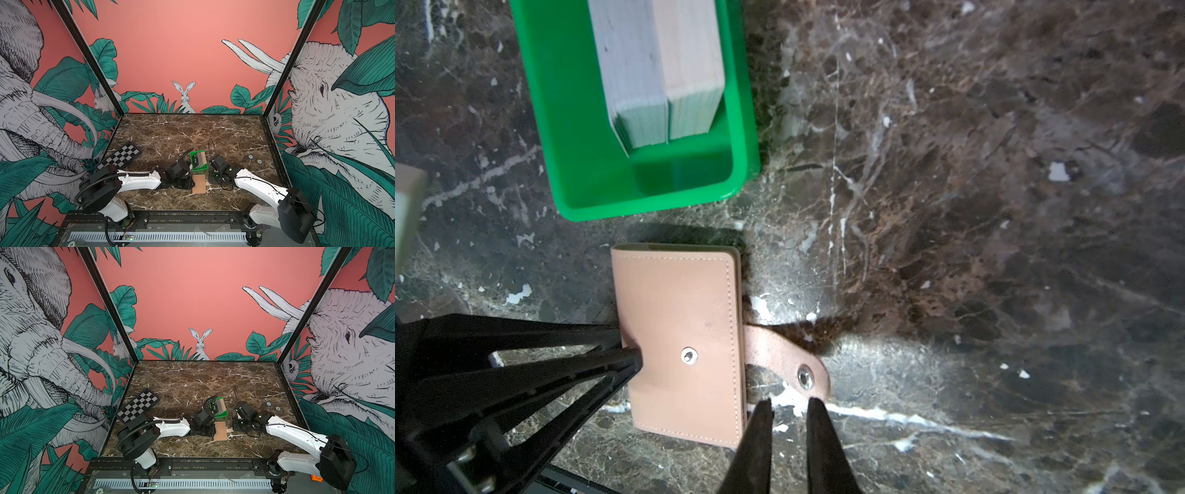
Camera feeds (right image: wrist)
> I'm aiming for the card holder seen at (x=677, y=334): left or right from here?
Confirmed: left.
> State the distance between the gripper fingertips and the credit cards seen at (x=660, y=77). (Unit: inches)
4.6 inches, roughly.
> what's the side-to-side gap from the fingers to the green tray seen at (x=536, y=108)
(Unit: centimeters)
10.7 centimeters to the left to line up with the green tray seen at (x=536, y=108).
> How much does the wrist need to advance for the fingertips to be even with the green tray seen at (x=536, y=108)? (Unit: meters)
Close to 0.074 meters.
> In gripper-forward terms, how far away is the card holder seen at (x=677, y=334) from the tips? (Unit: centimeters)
5.3 centimeters more.
